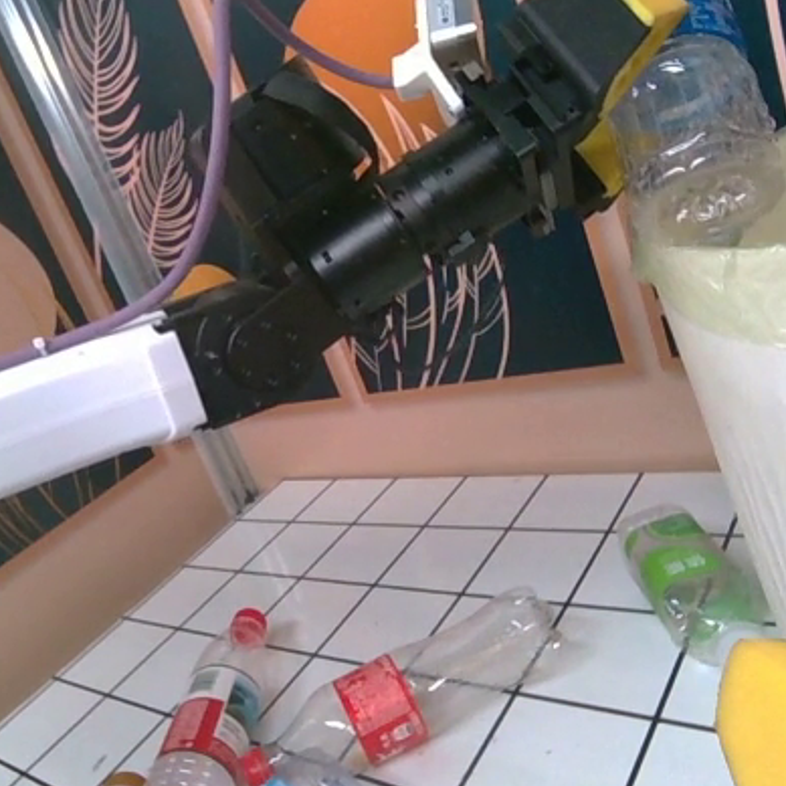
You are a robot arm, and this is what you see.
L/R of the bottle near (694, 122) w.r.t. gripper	right
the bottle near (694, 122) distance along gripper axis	0.306 meters
